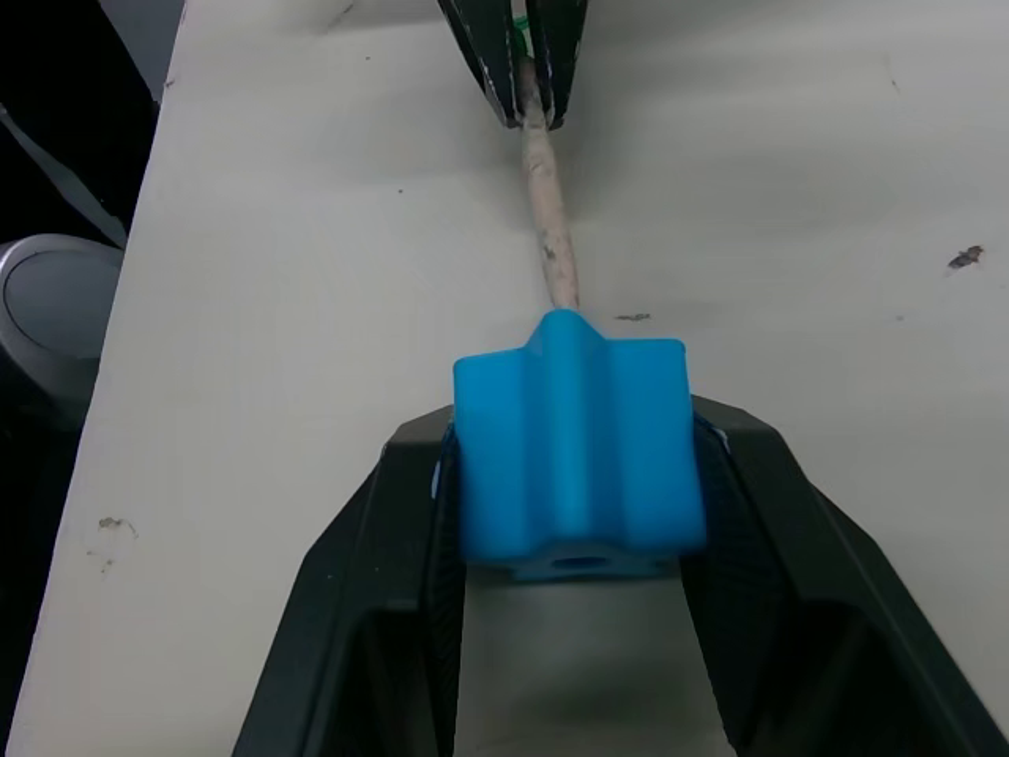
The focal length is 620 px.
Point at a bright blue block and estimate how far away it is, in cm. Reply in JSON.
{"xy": [573, 421], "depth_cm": 7.2}
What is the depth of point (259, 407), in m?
0.109
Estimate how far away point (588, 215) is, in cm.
12.0
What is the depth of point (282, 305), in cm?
11.8
